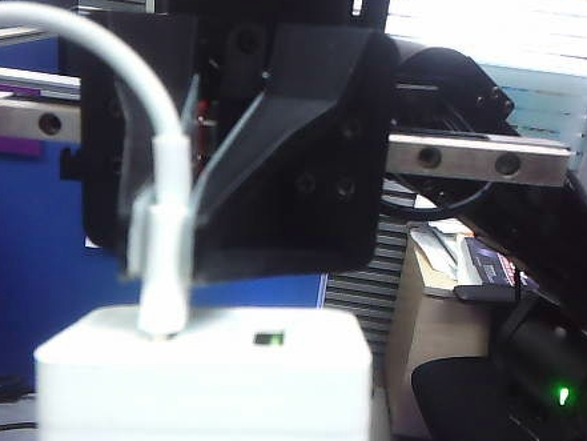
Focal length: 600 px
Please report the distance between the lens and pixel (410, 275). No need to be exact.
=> Around 210 cm.
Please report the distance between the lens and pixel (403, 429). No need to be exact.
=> Around 214 cm.
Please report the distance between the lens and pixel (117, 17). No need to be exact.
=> Around 15 cm.
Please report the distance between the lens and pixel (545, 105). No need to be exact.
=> Around 189 cm.
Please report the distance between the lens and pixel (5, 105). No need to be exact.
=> Around 17 cm.
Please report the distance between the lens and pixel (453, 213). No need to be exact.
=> Around 30 cm.
